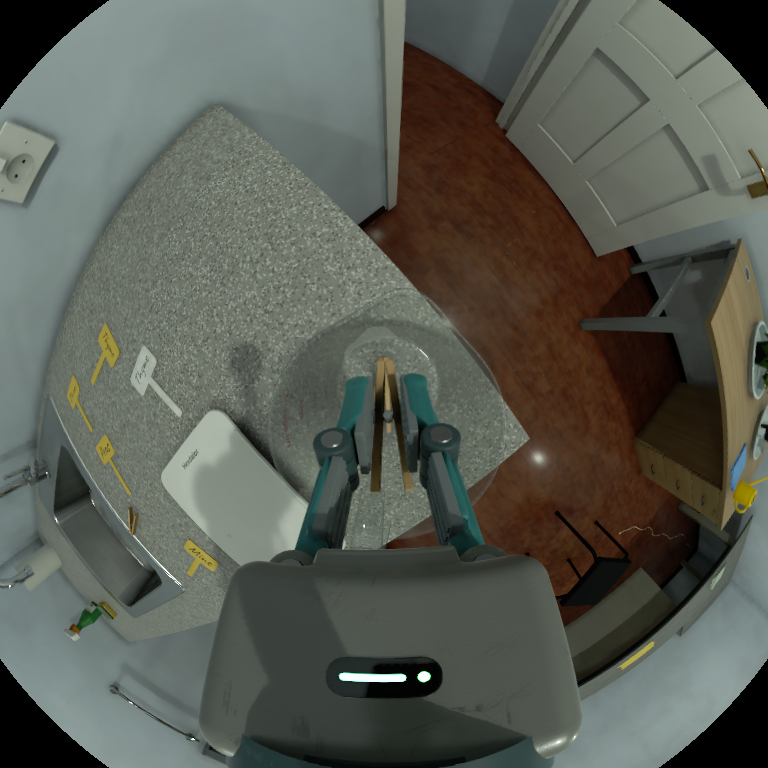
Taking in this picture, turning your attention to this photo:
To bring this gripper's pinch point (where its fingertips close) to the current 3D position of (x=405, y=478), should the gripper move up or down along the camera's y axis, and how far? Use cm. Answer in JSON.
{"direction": "down", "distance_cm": 3.3}

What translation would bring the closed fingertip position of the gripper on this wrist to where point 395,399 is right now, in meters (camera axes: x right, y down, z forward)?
(0.004, -0.005, 0.014)

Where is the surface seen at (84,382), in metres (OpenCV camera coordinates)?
(-0.499, -0.002, 0.285)

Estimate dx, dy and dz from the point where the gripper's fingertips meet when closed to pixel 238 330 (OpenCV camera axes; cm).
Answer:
(-15.4, -7.0, 13.3)

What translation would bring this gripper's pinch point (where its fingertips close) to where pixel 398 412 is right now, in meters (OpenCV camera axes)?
(0.006, 0.001, 0.012)

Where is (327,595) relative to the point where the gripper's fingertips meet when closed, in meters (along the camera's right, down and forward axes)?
(-0.012, 0.027, -0.093)

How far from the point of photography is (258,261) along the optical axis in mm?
256

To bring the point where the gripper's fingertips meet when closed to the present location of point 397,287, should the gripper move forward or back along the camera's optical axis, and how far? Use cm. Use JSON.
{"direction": "forward", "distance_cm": 12.3}

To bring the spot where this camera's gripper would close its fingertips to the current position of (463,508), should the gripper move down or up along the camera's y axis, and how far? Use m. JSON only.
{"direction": "down", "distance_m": 0.022}

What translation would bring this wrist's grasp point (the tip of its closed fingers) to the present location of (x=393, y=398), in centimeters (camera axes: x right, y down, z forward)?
(0.3, -0.6, 1.5)

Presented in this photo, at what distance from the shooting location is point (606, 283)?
1087 millimetres

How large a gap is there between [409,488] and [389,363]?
0.069 metres

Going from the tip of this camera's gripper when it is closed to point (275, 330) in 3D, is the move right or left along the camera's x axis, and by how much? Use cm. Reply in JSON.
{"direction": "left", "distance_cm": 11.0}

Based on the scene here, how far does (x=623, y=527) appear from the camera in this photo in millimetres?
1338

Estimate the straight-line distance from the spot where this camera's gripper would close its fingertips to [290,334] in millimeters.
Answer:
174

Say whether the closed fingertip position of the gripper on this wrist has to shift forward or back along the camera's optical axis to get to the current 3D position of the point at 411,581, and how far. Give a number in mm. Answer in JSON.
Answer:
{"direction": "back", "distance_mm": 90}

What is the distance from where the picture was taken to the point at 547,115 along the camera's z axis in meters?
0.667

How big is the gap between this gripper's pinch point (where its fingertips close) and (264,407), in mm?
194
